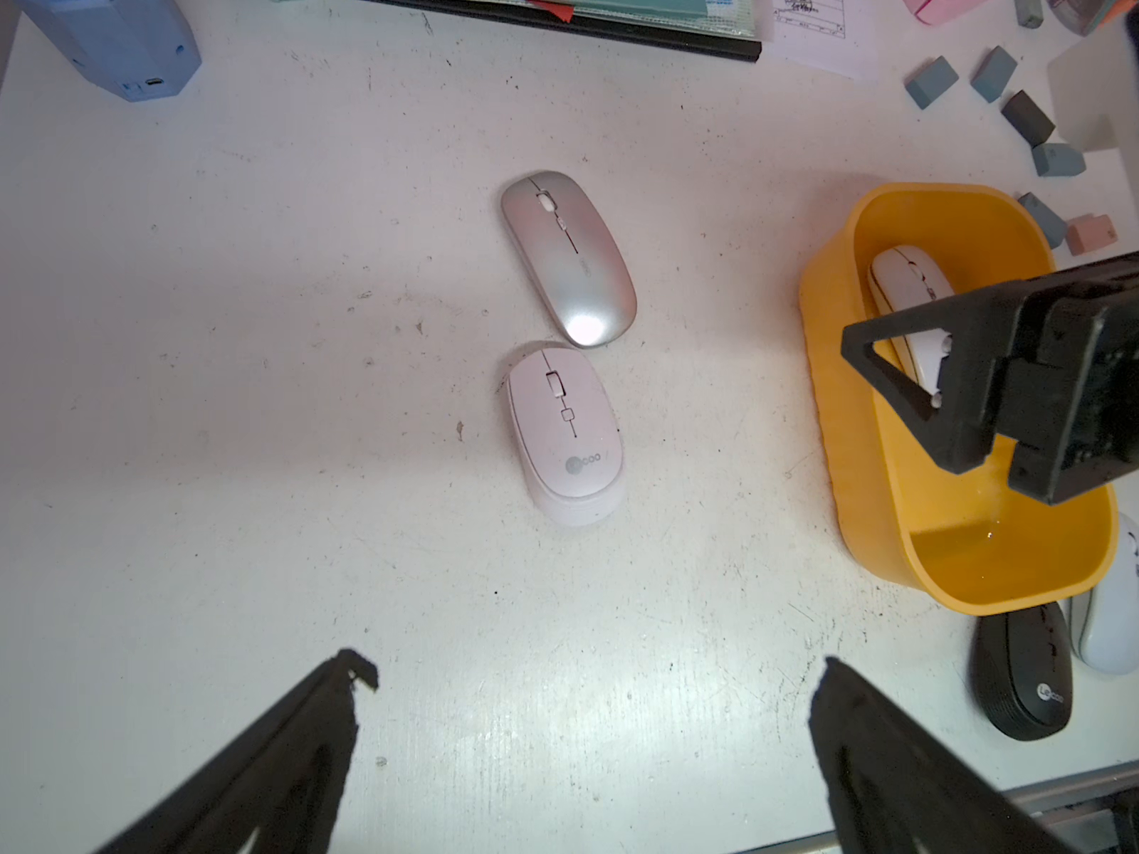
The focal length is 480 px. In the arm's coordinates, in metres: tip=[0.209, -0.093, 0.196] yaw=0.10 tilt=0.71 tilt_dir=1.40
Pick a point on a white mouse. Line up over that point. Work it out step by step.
White mouse: pixel (559, 401)
Where the gripper would land: (508, 585)
Error right in the picture ≈ 0.024 m
Error up in the picture ≈ 0.096 m
Picture right, in the arm's axes = (cos(yaw), sin(yaw)) = (cos(0.10), sin(0.10)) = (0.995, 0.100)
Picture up, in the arm's axes = (-sin(yaw), cos(yaw)) = (-0.100, 0.995)
Move = error right × picture right + error up × picture up = 0.024 × (0.995, 0.100) + 0.096 × (-0.100, 0.995) = (0.014, 0.098) m
Goal = tip + move = (0.209, -0.093) + (0.014, 0.098) = (0.223, 0.005) m
Distance to move = √(0.014² + 0.098²) = 0.099 m
Already lined up (within 0.02 m)? 0.099 ≥ 0.02, so no
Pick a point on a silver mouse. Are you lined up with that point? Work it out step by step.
Silver mouse: pixel (563, 241)
Where the gripper would land: (508, 585)
Error right in the picture ≈ 0.027 m
Error up in the picture ≈ 0.195 m
Picture right, in the arm's axes = (cos(yaw), sin(yaw)) = (cos(0.10), sin(0.10)) = (0.995, 0.100)
Picture up, in the arm's axes = (-sin(yaw), cos(yaw)) = (-0.100, 0.995)
Move = error right × picture right + error up × picture up = 0.027 × (0.995, 0.100) + 0.195 × (-0.100, 0.995) = (0.007, 0.197) m
Goal = tip + move = (0.209, -0.093) + (0.007, 0.197) = (0.216, 0.104) m
Distance to move = √(0.007² + 0.197²) = 0.197 m
Lined up (within 0.02 m)? 0.197 ≥ 0.02, so no
